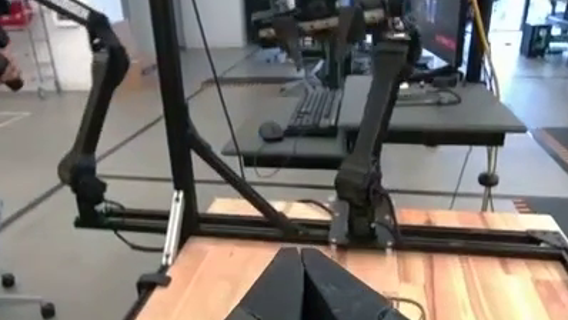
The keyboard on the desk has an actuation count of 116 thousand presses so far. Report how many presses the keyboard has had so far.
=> The keyboard has had 116 thousand presses so far.
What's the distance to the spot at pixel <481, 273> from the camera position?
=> 0.846 m
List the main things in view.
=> Robot arms, black frame, wooden tabletop, desk, keyboard, mouse, monitor, black gripper fingers
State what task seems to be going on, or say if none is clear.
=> No clear task; the gripper holds nothing visible
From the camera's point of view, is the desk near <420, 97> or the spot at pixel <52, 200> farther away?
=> the spot at pixel <52, 200>
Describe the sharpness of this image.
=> Somewhat blurry and low resolution
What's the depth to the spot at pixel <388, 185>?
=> 3.223 m
